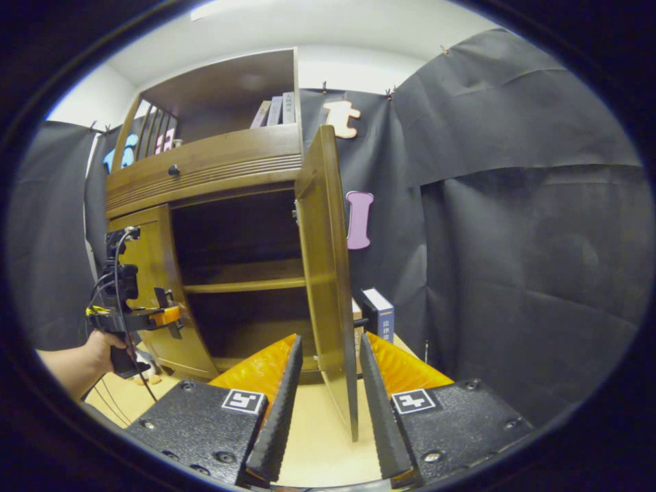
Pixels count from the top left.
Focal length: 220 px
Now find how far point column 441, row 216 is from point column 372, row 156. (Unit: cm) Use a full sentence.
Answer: The segment joining point column 372, row 156 and point column 441, row 216 has a length of 51.0 cm.
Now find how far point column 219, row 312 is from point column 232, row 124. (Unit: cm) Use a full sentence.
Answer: The segment joining point column 232, row 124 and point column 219, row 312 has a length of 87.6 cm.
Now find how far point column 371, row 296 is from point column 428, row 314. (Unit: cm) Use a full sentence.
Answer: The segment joining point column 428, row 314 and point column 371, row 296 has a length of 77.8 cm.
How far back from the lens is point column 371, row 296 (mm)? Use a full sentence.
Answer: Point column 371, row 296 has a depth from the camera of 544 mm.
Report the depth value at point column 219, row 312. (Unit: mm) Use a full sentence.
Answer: The z-distance from the camera to point column 219, row 312 is 757 mm.
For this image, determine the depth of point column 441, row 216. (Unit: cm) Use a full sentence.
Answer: The distance between the lens and point column 441, row 216 is 92.8 cm.
